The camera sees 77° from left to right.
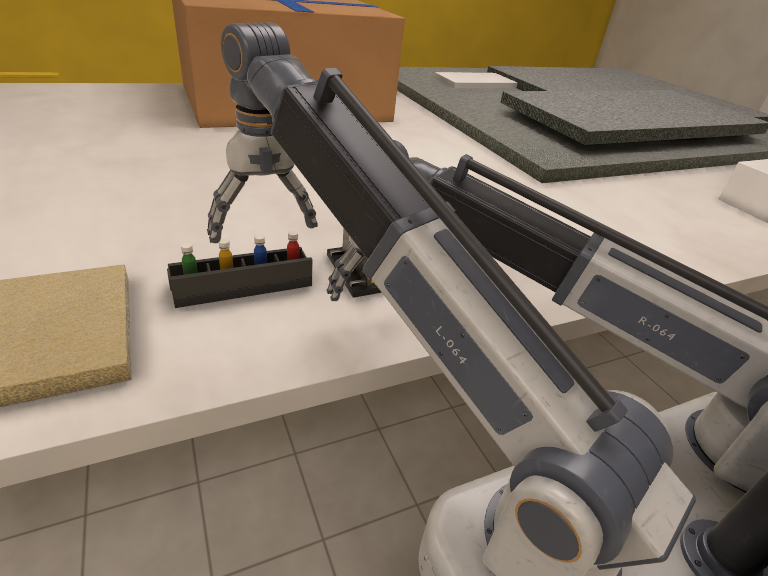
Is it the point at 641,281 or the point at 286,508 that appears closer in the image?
the point at 641,281

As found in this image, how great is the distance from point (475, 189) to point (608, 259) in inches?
8.18

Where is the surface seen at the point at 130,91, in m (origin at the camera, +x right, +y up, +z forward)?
(-1.090, 0.845, 2.080)

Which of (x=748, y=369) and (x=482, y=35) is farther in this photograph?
(x=482, y=35)

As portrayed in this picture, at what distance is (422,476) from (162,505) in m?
0.784

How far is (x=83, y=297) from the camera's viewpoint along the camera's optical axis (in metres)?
0.892

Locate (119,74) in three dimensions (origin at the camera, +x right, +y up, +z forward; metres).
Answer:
(-1.841, 1.486, 3.366)

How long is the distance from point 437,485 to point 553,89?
2.037m

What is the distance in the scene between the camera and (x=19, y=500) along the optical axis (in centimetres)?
137.3

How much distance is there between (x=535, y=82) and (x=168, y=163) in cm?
197.5

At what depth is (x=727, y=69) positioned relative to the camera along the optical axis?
3832mm

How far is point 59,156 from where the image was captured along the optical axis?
4.835ft

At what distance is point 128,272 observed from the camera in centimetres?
103.4

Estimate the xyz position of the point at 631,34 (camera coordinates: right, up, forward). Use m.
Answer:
(2.319, 2.375, 4.531)

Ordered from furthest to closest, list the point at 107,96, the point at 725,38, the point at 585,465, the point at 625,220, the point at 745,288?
1. the point at 725,38
2. the point at 107,96
3. the point at 625,220
4. the point at 745,288
5. the point at 585,465

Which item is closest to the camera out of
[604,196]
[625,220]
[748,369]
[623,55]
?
[748,369]

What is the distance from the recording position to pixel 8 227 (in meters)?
1.129

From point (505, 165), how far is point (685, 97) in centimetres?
137.8

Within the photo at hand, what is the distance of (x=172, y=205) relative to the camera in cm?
129.4

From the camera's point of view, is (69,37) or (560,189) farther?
(69,37)

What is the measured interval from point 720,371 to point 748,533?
0.188 metres

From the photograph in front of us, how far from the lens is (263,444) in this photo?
5.255ft

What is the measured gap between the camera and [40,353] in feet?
2.531
